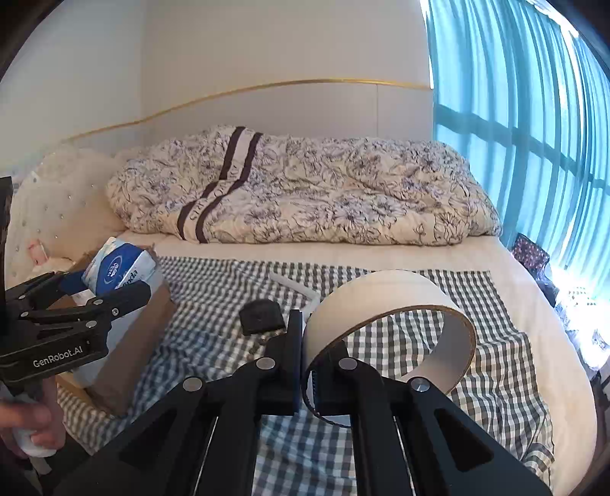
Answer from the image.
Tell me the distance from the viewpoint to pixel column 359, row 387. Answer in cm. Answer in a sentence.
Pixel column 359, row 387 has a depth from the camera of 6.7 centimeters.
Find the depth of pixel column 295, row 314. Answer in cm. Answer in a sentence.
The distance between the lens and pixel column 295, row 314 is 11.4 centimeters.
Kindly provide the distance between pixel column 415, row 418 and pixel column 358, row 131. Answer in cm. Answer in a sentence.
The real-world distance between pixel column 415, row 418 and pixel column 358, row 131 is approximately 136.7 centimeters.
Which is the more distant of pixel column 466, row 327 and pixel column 415, row 418? Answer in a sentence.
Ranking pixel column 466, row 327 and pixel column 415, row 418 by depth, the farther comes out as pixel column 466, row 327.
